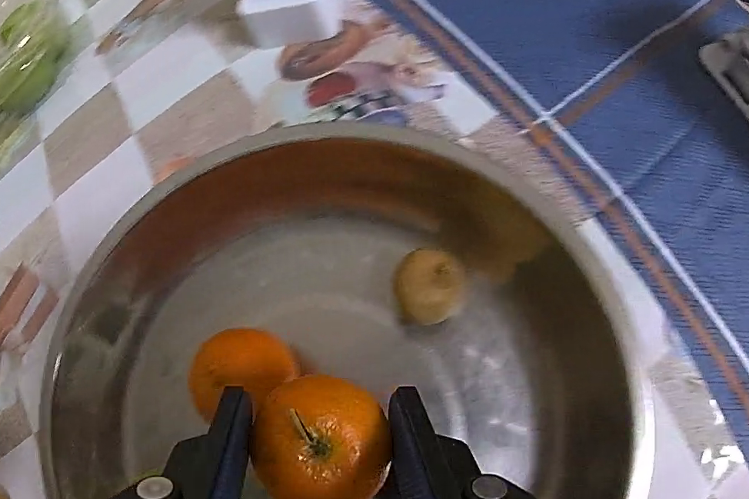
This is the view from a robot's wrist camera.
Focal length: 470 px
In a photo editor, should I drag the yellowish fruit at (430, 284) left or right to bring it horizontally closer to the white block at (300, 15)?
left
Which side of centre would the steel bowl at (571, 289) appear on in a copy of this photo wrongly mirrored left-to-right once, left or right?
left
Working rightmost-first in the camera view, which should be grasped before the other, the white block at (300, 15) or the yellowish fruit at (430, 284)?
the yellowish fruit
